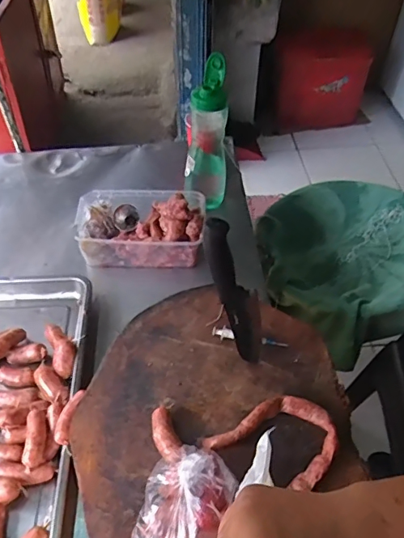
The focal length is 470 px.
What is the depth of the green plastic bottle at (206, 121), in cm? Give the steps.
Edges: (213, 52), (208, 210)
Physical size ≈ 31.8 cm
Apparent size = √((213 − 208)² + (210 − 52)²) = 158 px
Depth = focal length × physical size ÷ apparent size = 470 × 31.8 ÷ 158 = 94.6 cm
